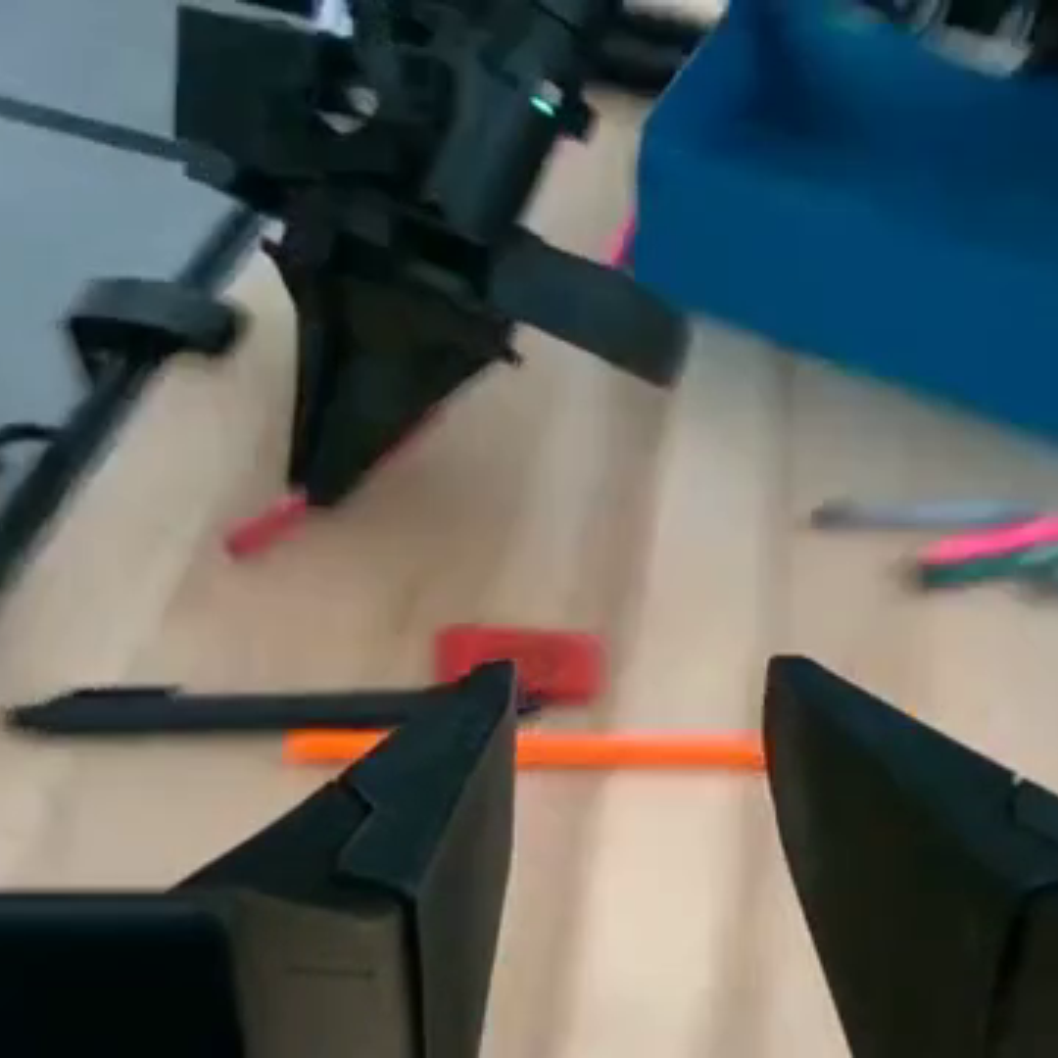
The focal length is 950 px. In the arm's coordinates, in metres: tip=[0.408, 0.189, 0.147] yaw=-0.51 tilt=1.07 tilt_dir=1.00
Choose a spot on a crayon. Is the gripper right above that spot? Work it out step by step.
Crayon: pixel (274, 527)
Going straight down, the gripper lands at: (512, 1031)
Offset right in the image ≈ -0.082 m
Offset up in the image ≈ 0.143 m
Image right, in the arm's axes = (cos(yaw), sin(yaw)) = (cos(-0.51), sin(-0.51)) = (0.873, -0.488)
Image up, in the arm's axes = (-sin(yaw), cos(yaw)) = (0.488, 0.873)
Move = offset right · image right + offset up · image up = -0.082 · (0.873, -0.488) + 0.143 · (0.488, 0.873) = (-0.002, 0.165) m
Goal = tip + move = (0.408, 0.189) + (-0.002, 0.165) = (0.406, 0.354) m
Length of the move = √((-0.002)² + 0.165²) = 0.165 m
Lined up (within 0.02 m)? 0.165 ≥ 0.02, so no
